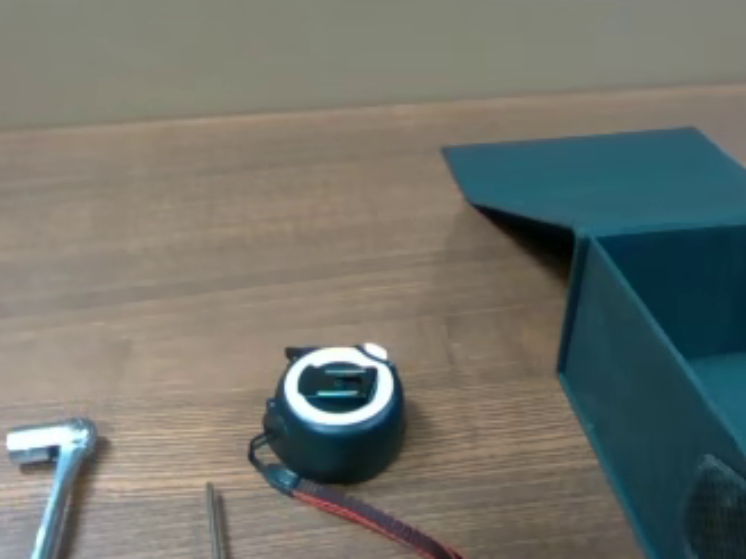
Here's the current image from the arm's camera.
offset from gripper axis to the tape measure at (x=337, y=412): left: 0.2cm, down: 12.1cm
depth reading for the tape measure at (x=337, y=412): 29.0cm
